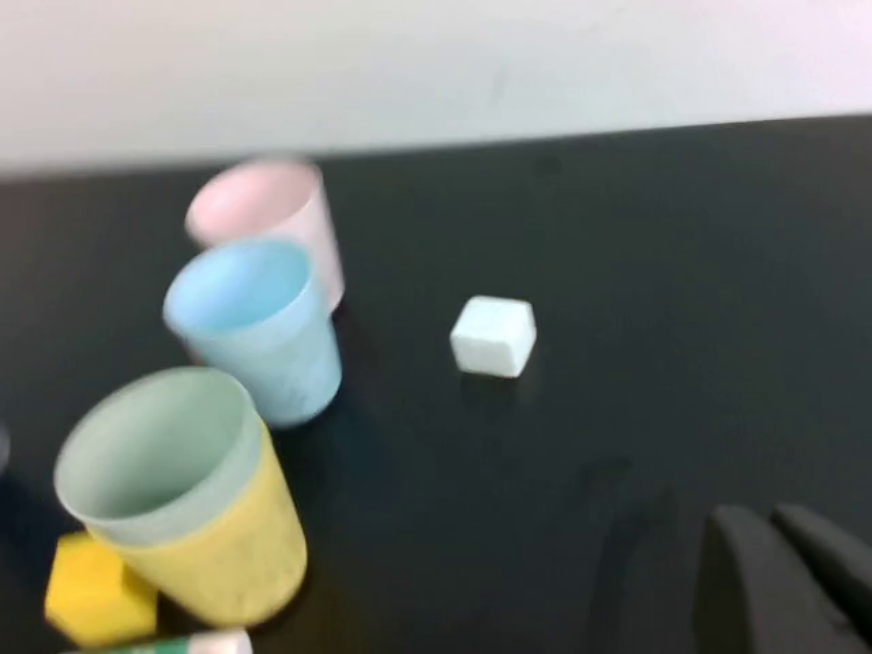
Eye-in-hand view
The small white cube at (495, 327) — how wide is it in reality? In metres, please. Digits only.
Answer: 0.047
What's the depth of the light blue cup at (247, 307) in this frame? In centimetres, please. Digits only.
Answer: 44.1
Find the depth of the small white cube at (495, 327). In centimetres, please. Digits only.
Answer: 43.6
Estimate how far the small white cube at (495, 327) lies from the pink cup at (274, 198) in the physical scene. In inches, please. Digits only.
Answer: 6.5
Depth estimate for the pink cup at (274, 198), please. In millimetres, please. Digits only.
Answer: 502
